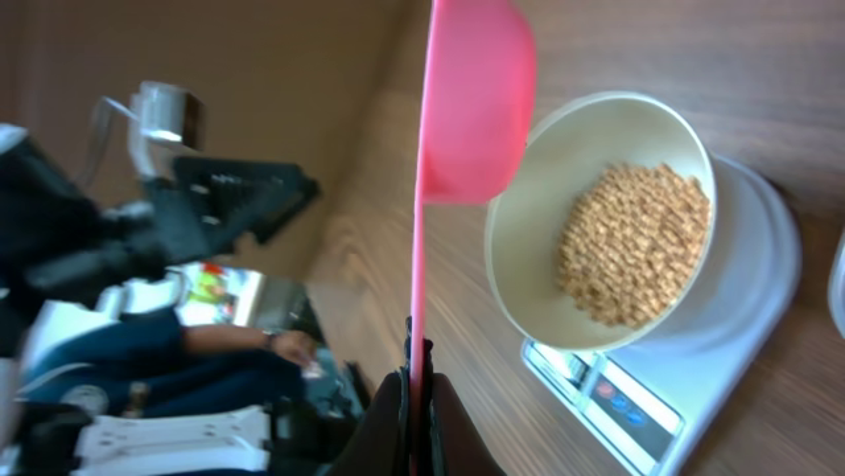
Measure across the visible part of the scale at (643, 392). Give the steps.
Physical size ≈ 19.7 cm
Edge pixels: (584, 424), (792, 223)
Apparent size = √((792 - 584)² + (424 - 223)²) = 289 px
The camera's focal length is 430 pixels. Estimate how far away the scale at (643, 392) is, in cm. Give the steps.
Depth = focal length · physical size / apparent size = 430 · 19.7 / 289 = 29.3 cm
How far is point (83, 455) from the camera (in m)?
0.45
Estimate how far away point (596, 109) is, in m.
0.29
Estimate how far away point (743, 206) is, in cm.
24.7
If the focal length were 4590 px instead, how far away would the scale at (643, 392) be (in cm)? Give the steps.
Depth = focal length · physical size / apparent size = 4590 · 19.7 / 289 = 312.9 cm
